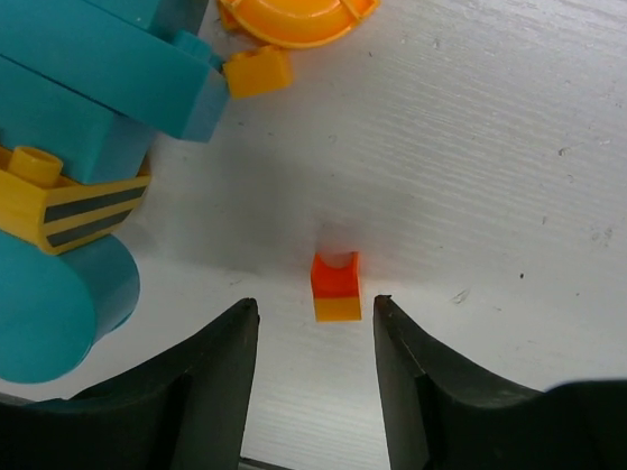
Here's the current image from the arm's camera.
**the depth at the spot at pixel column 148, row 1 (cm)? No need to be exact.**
10 centimeters.

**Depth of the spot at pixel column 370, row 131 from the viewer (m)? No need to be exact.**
0.14 meters.

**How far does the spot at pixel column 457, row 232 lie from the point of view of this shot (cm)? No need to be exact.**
15 centimeters.

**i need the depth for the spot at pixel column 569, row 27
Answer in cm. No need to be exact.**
12 centimeters.

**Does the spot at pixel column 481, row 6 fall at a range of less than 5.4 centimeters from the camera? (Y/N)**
N.

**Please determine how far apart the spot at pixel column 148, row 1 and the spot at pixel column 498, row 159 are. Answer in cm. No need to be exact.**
11 centimeters.

